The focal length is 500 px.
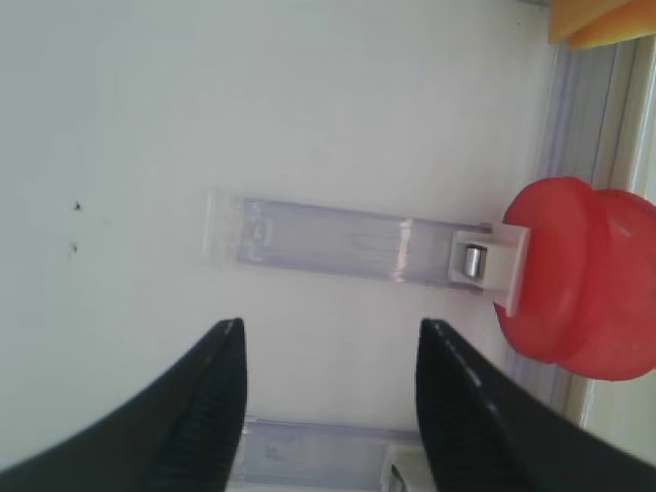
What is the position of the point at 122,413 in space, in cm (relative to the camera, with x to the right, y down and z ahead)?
(-3.1, 2.9, 7.7)

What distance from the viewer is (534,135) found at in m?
0.261

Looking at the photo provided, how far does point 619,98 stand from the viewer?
0.855ft

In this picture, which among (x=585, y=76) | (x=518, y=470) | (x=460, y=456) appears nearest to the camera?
(x=518, y=470)

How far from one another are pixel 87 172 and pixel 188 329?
3.55 inches

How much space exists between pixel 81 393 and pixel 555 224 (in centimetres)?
23.4

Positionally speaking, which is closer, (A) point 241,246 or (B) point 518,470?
(B) point 518,470

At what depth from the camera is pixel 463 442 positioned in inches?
3.40

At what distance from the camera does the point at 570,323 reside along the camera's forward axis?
188mm

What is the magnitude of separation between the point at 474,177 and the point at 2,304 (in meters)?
0.241

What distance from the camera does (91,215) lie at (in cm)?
24.4

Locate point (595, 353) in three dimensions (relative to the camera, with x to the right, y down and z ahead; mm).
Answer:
(111, 54, 212)

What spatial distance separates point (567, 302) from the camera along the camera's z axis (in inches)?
7.44

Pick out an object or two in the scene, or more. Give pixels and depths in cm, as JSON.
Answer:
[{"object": "tomato slices", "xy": [580, 277], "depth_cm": 18.5}]

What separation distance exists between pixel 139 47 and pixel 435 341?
0.206 metres

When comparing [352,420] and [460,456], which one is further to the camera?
[352,420]

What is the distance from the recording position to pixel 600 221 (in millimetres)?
186

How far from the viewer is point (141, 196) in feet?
0.806
